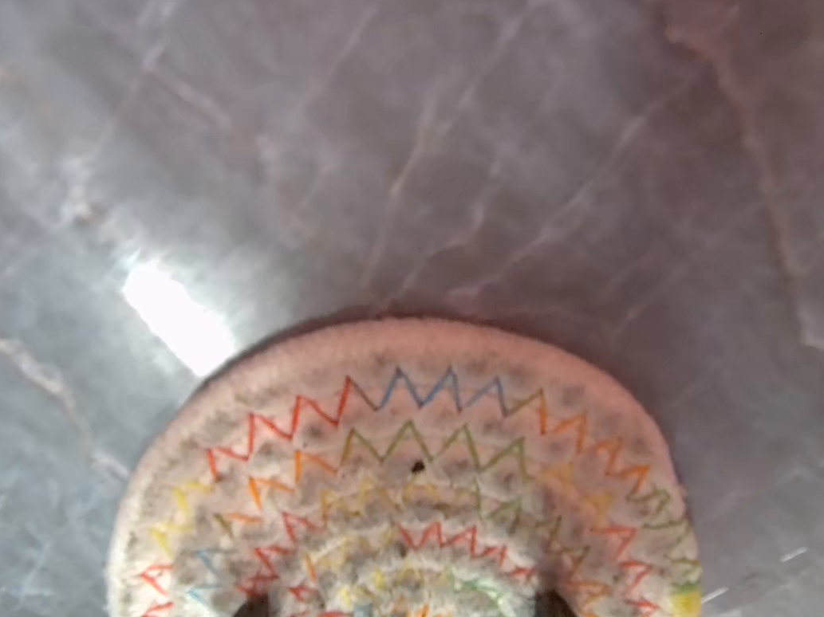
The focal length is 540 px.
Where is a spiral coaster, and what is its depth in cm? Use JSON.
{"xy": [404, 471], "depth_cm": 8.5}
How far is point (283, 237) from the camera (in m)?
0.08
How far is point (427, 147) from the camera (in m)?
0.07
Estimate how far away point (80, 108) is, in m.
0.07
